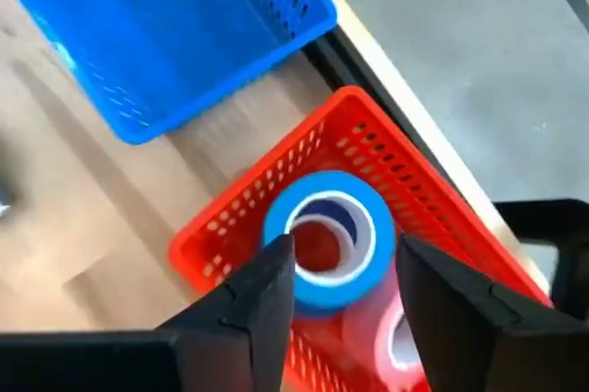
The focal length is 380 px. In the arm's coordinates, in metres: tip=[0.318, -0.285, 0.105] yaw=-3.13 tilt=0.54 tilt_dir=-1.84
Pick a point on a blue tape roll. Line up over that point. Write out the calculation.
Blue tape roll: pixel (329, 242)
Going straight down, the gripper lands at: (306, 245)
Error right in the image ≈ 0.012 m
Error up in the image ≈ 0.002 m
Image right, in the arm's axes = (cos(yaw), sin(yaw)) = (cos(-3.13), sin(-3.13)) = (-1.000, -0.012)
Image up, in the arm's axes = (-sin(yaw), cos(yaw)) = (0.012, -1.000)
Move = error right × image right + error up × image up = 0.012 × (-1.000, -0.012) + 0.002 × (0.012, -1.000) = (-0.012, -0.002) m
Goal = tip + move = (0.318, -0.285) + (-0.012, -0.002) = (0.306, -0.287) m
Length of the move = √((-0.012)² + (-0.002)²) = 0.012 m
Lined up before the move (within 0.02 m)? 0.012 < 0.02, so yes
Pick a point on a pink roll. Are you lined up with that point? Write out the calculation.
Pink roll: pixel (383, 330)
Going straight down, the gripper lands at: (306, 245)
Error right in the image ≈ 0.031 m
Error up in the image ≈ -0.037 m
Image right, in the arm's axes = (cos(yaw), sin(yaw)) = (cos(-3.13), sin(-3.13)) = (-1.000, -0.012)
Image up, in the arm's axes = (-sin(yaw), cos(yaw)) = (0.012, -1.000)
Move = error right × image right + error up × image up = 0.031 × (-1.000, -0.012) + (-0.037) × (0.012, -1.000) = (-0.031, 0.037) m
Goal = tip + move = (0.318, -0.285) + (-0.031, 0.037) = (0.287, -0.248) m
Length of the move = √((-0.031)² + 0.037²) = 0.048 m
Lined up (within 0.02 m)? 0.048 ≥ 0.02, so no
